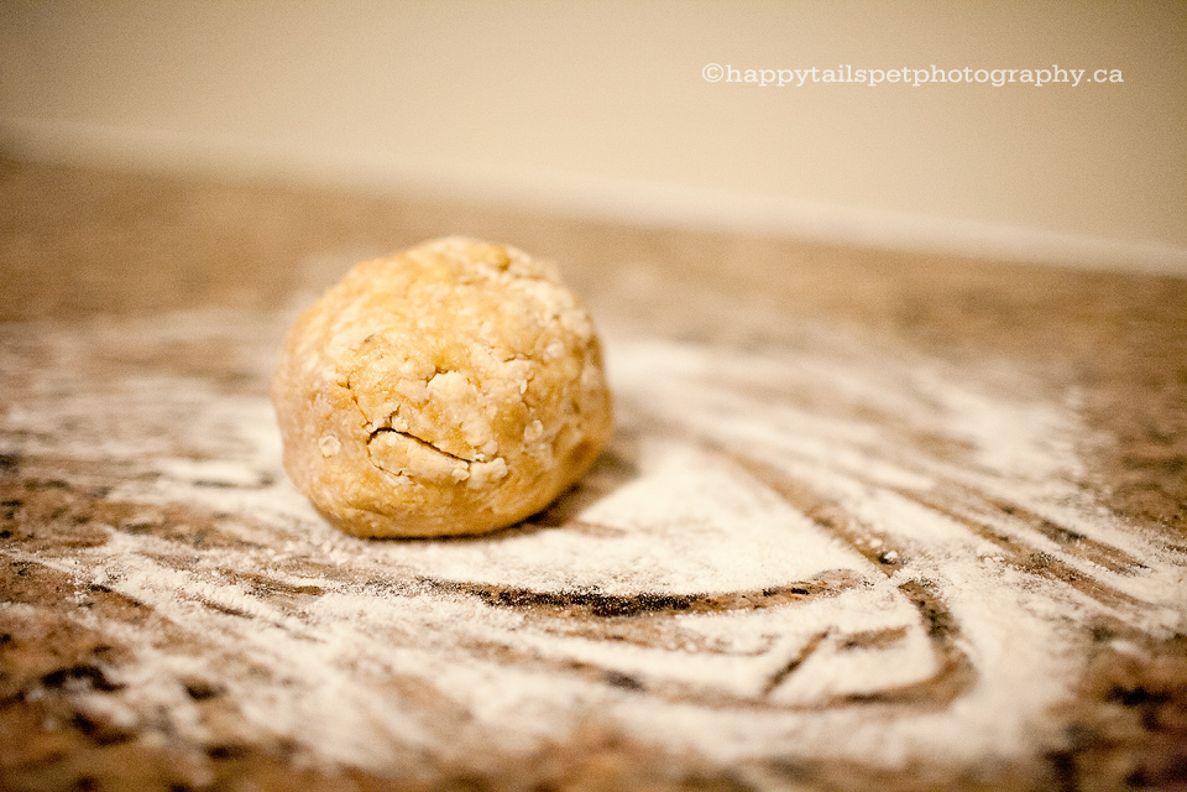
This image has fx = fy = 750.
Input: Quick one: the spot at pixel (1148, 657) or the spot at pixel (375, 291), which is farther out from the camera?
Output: The spot at pixel (375, 291)
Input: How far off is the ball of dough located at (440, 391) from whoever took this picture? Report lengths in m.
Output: Around 0.249 meters
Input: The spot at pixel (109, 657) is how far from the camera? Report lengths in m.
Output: Around 0.211 meters
